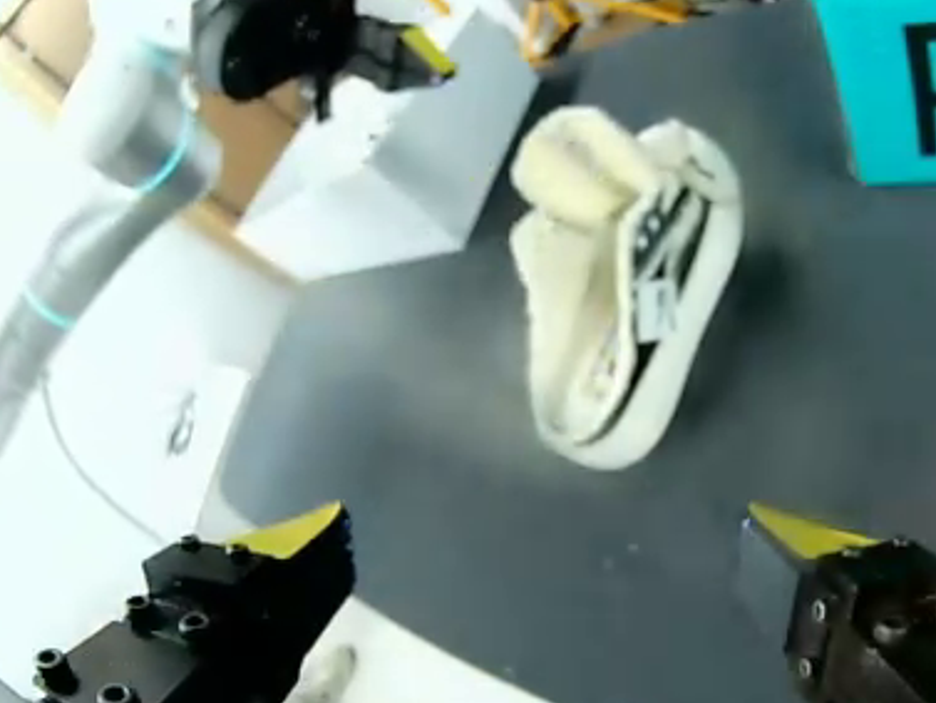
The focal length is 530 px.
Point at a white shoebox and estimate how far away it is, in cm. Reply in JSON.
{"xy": [381, 185], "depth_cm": 47.3}
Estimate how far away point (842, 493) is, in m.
0.238
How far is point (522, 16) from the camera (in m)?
2.080
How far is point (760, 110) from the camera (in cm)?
40.2
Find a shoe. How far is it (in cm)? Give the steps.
Location: (629, 239)
Edge pixels: (626, 132), (626, 465)
Apparent span = 465 - 132 = 333 px
True span ≈ 18.5 cm
Distance = focal length * true span / apparent span = 530 * 18.5 / 333 = 29.4 cm
